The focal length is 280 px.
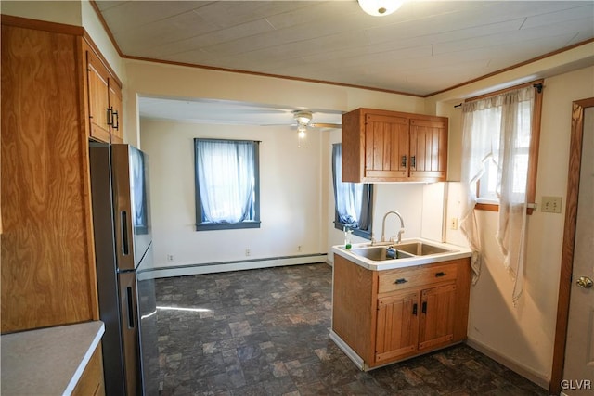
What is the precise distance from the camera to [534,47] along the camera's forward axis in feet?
5.98

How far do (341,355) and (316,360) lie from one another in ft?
0.77

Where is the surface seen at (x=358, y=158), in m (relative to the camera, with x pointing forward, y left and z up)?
(2.46, -0.55, 0.35)

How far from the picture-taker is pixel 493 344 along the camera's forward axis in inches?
98.2

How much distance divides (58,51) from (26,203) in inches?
27.7

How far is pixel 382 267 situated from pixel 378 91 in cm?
172

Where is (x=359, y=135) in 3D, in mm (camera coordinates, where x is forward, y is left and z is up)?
(2461, -556, 552)

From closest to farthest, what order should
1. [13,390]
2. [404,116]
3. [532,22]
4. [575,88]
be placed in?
[13,390] < [532,22] < [575,88] < [404,116]

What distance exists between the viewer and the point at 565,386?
6.56 ft

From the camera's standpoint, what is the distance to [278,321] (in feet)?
10.4

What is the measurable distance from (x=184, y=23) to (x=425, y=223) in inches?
112

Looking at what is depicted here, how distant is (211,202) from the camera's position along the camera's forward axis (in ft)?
15.2

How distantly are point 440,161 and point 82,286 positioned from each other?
9.91ft

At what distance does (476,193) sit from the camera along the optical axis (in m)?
2.61

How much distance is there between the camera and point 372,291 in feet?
7.22

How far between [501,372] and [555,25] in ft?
8.39

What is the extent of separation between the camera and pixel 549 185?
2084mm

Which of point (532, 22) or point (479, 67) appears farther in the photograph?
point (479, 67)

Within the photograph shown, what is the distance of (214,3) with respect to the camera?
1366 millimetres

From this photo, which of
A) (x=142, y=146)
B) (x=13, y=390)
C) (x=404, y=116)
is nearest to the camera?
(x=13, y=390)

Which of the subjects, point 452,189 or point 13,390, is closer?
point 13,390

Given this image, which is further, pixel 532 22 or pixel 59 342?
pixel 532 22

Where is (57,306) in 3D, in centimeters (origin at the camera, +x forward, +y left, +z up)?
(133, 115, -52)
